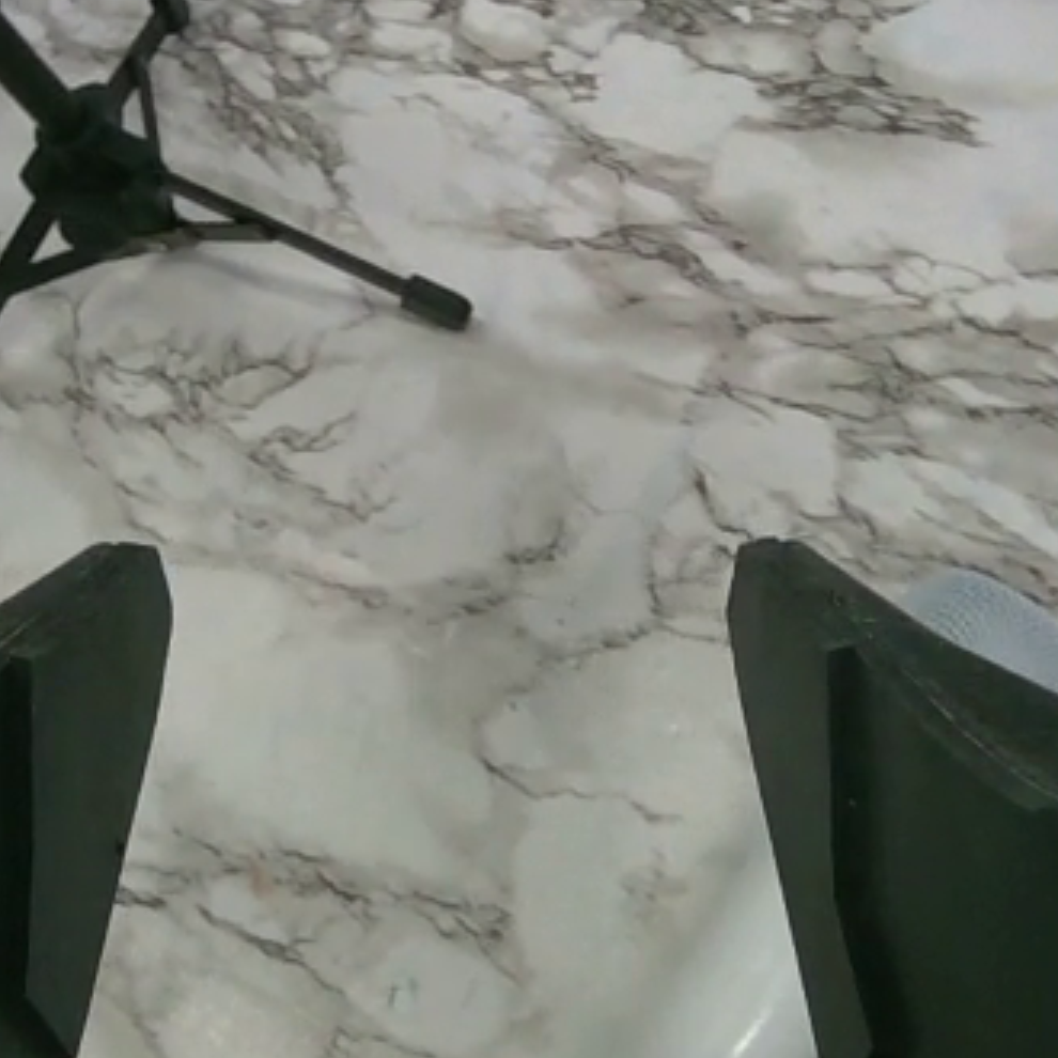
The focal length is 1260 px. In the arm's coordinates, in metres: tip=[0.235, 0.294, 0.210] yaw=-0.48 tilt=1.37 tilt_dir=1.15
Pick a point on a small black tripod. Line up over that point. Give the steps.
Small black tripod: pixel (100, 187)
Where the gripper would land: (669, 842)
Error right in the picture ≈ -0.151 m
Error up in the picture ≈ 0.188 m
Picture right, in the arm's axes = (cos(yaw), sin(yaw)) = (cos(-0.48), sin(-0.48)) = (0.887, -0.462)
Picture up, in the arm's axes = (-sin(yaw), cos(yaw)) = (0.462, 0.887)
Move = error right * picture right + error up * picture up = -0.151 * (0.887, -0.462) + 0.188 * (0.462, 0.887) = (-0.047, 0.237) m
New position = tip + move = (0.235, 0.294) + (-0.047, 0.237) = (0.188, 0.531) m
Length of the move = sqrt((-0.047)^2 + 0.237^2) = 0.242 m
Lined up before moving (within 0.02 m)? 0.242 >= 0.02, so no
